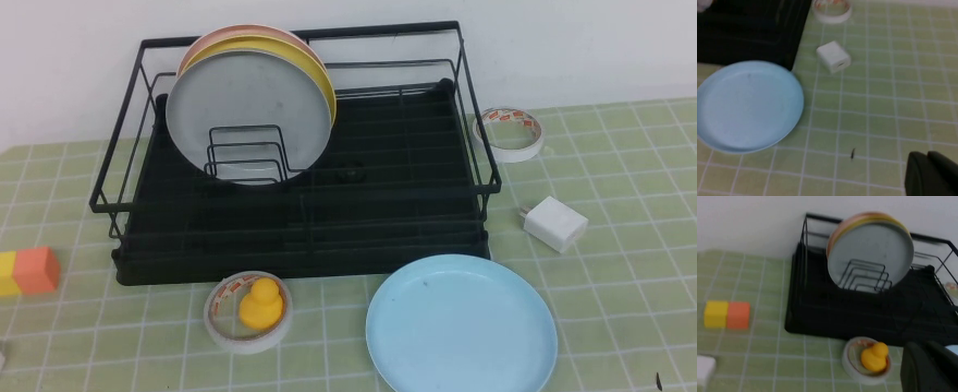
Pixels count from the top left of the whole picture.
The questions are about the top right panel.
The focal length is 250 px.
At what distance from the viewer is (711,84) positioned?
17.95 inches

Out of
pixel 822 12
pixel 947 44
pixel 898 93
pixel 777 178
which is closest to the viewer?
pixel 777 178

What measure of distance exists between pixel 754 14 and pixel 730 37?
0.392ft

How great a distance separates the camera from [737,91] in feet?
1.492

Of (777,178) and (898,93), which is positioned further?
(898,93)

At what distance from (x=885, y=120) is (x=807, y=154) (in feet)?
0.478

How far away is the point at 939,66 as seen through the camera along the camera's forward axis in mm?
506

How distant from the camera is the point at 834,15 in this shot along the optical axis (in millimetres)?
606

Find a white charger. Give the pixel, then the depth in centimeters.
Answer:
(833, 56), 48.5 centimeters

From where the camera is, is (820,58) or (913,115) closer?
(913,115)

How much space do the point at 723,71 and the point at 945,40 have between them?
0.473 metres

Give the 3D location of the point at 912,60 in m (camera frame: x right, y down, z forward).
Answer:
(0.177, -0.088, 0.515)

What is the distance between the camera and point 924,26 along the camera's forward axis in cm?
58.3

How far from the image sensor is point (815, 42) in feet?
1.794

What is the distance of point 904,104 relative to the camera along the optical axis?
449 millimetres

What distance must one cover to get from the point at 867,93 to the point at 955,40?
0.259 metres

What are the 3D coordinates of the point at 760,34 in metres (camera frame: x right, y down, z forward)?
(-0.130, -0.136, 0.491)

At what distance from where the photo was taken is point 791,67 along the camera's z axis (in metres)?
0.495
